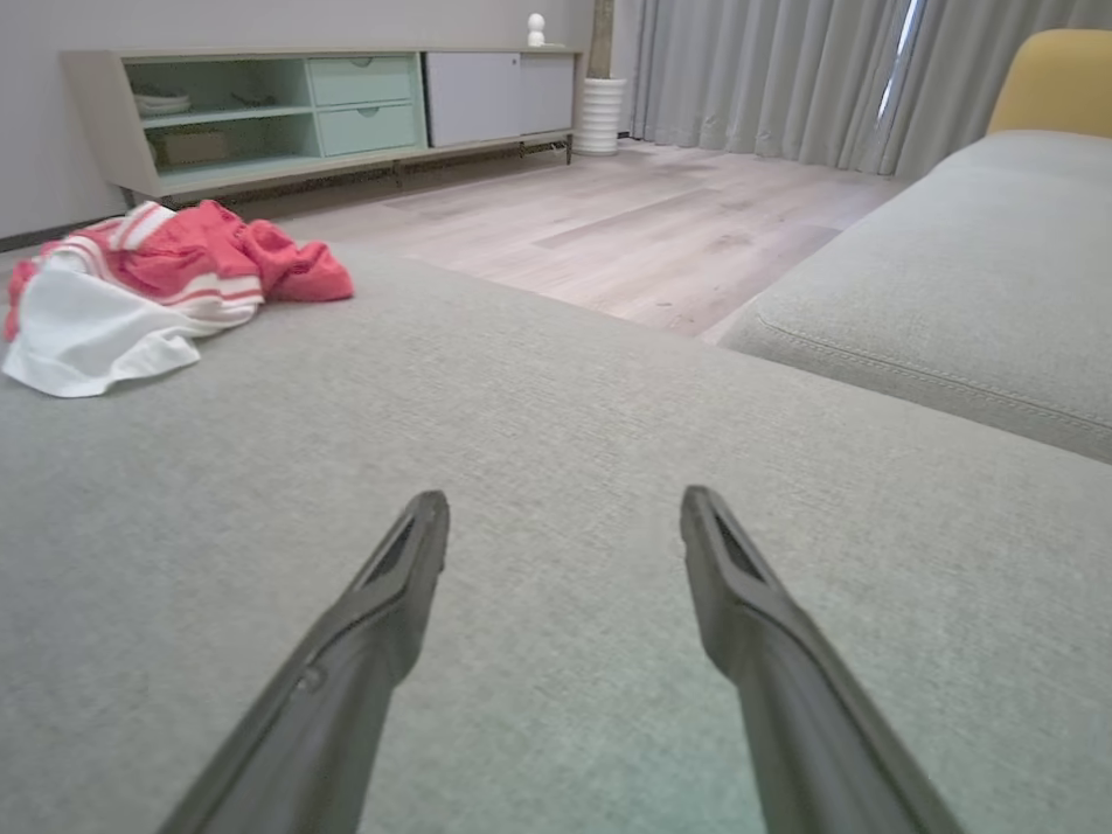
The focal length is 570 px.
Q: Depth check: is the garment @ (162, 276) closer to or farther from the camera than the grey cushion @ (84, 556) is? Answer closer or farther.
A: farther
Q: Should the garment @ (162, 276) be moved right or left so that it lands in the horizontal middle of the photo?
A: right
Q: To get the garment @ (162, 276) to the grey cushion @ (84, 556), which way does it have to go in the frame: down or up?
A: down
